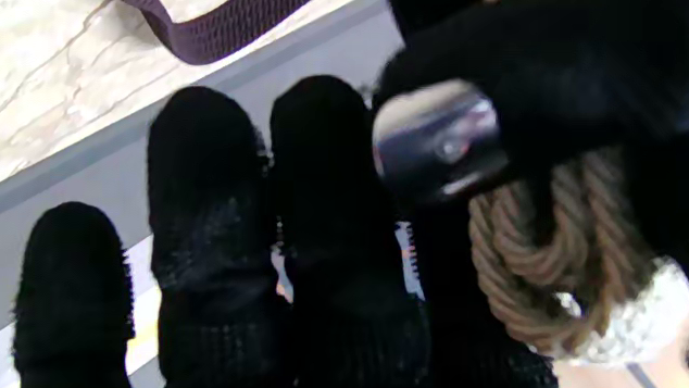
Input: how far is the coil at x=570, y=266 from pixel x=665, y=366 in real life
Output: 48.1 centimeters
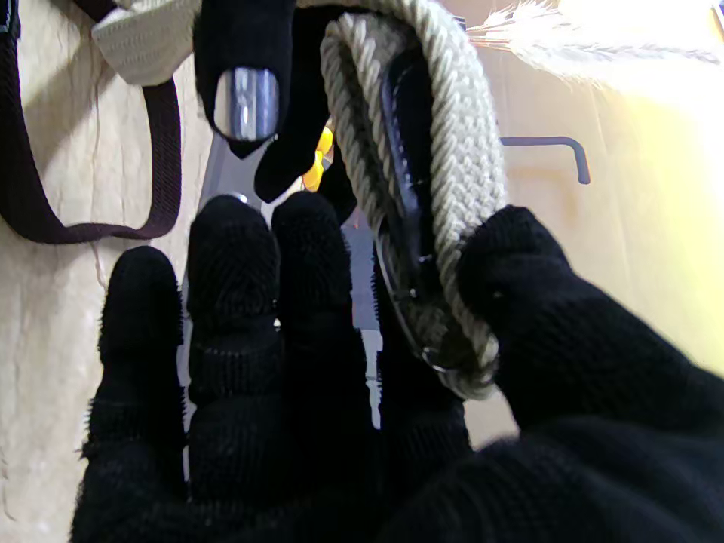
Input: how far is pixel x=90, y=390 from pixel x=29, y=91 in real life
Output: 22.3 centimeters
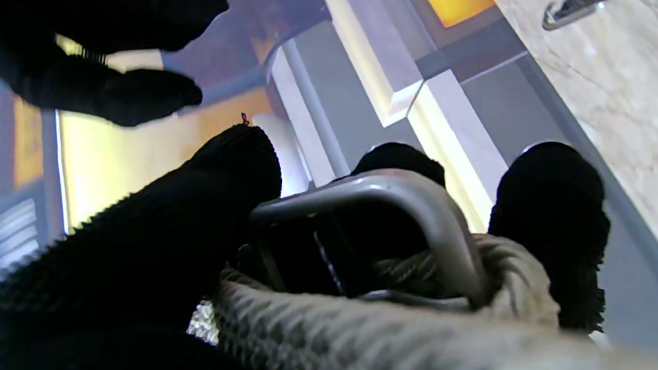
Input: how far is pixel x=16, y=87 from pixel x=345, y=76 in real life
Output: 38.3 centimeters
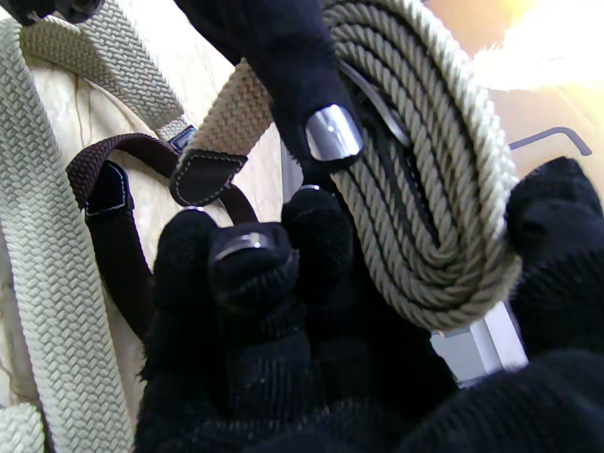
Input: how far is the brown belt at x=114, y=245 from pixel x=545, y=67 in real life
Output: 60.6 centimeters
